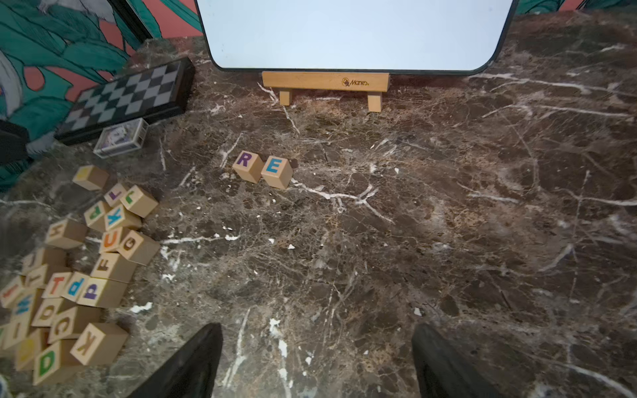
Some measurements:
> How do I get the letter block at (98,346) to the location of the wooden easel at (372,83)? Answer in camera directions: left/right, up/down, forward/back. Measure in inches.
right 12.3, up 11.7, forward 2.4
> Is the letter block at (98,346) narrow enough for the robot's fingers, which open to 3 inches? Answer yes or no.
yes
